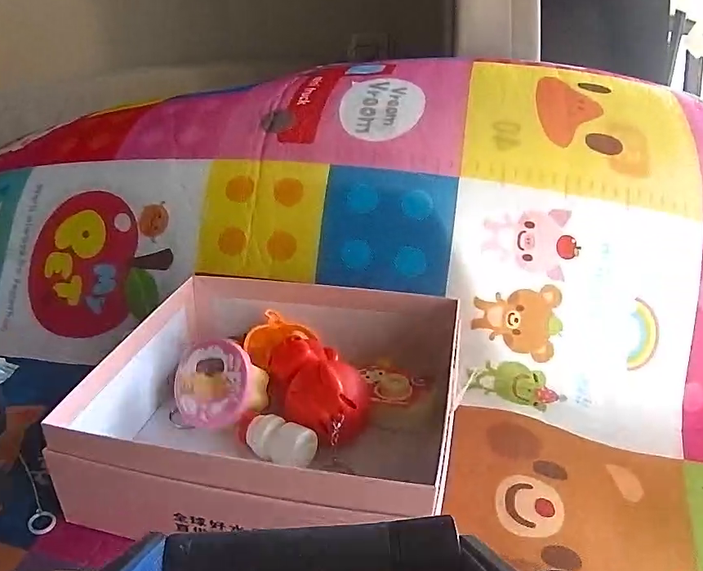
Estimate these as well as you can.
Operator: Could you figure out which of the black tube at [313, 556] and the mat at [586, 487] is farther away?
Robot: mat
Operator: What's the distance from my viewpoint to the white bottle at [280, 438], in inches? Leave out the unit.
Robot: 13.1
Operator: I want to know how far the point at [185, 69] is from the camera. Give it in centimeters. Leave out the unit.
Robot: 109.4
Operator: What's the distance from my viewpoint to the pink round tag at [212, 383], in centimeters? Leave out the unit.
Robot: 35.8
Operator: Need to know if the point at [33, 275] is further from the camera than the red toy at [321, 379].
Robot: Yes.
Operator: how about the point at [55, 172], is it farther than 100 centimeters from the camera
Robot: No.
